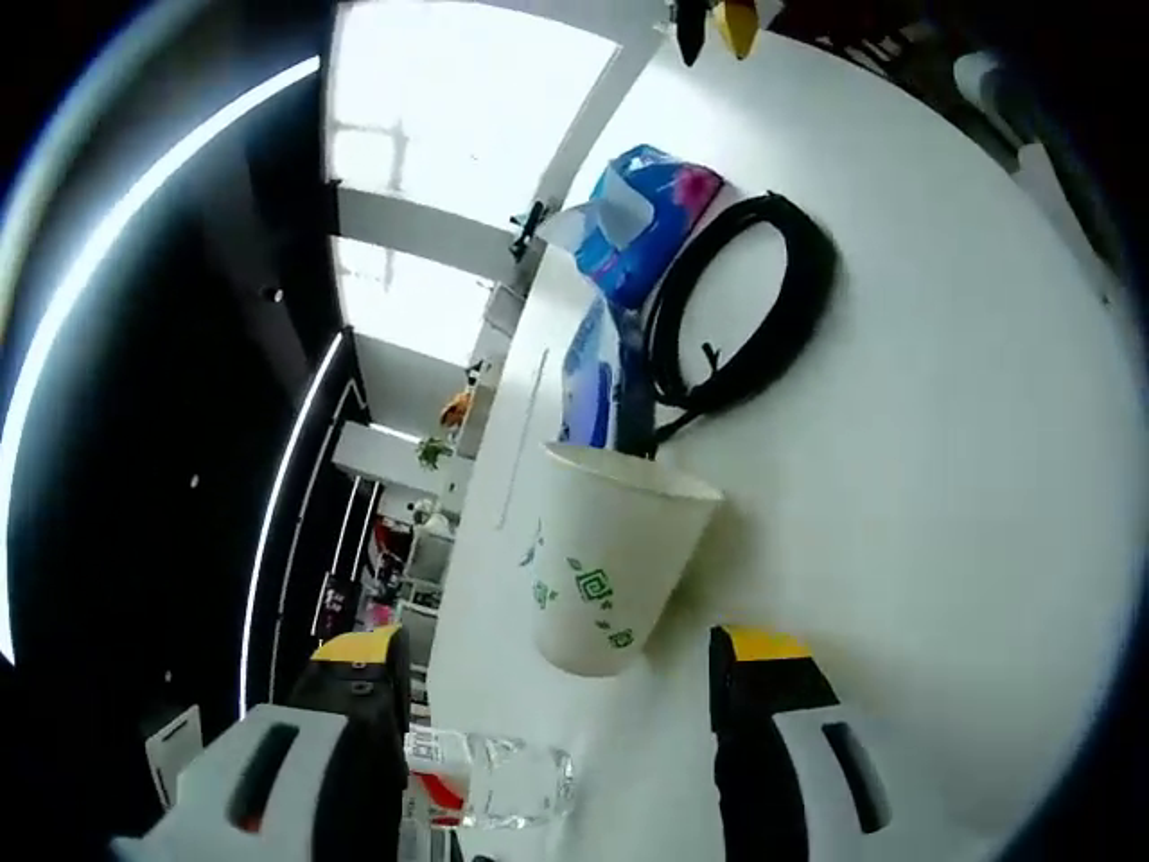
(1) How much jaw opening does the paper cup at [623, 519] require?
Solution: The real width of the paper cup at [623, 519] is roughly 5.7cm.
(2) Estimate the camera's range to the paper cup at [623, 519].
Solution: The paper cup at [623, 519] lies at roughly 12.3cm from the camera.
